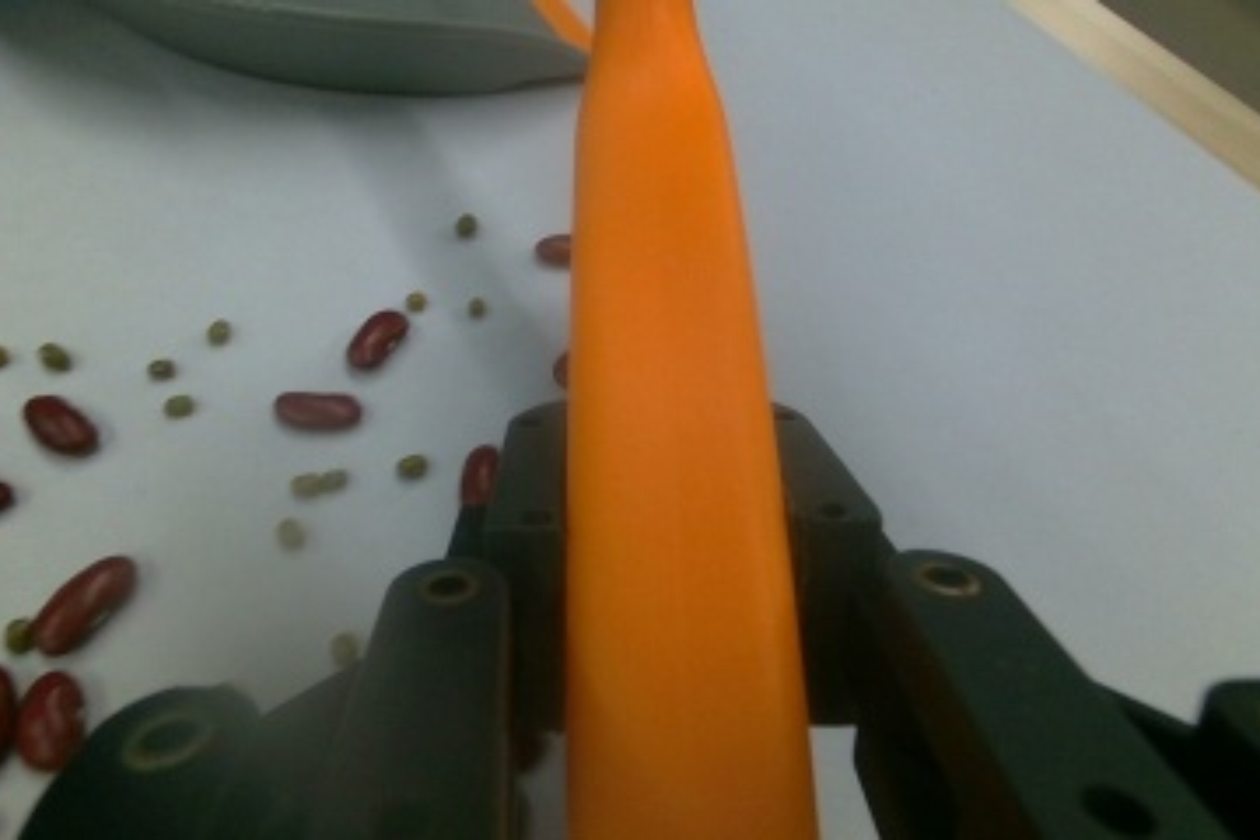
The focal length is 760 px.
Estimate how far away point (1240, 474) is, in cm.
17.9
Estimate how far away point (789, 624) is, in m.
0.072
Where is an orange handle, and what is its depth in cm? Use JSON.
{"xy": [684, 708], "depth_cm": 6.6}
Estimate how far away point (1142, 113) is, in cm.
25.9
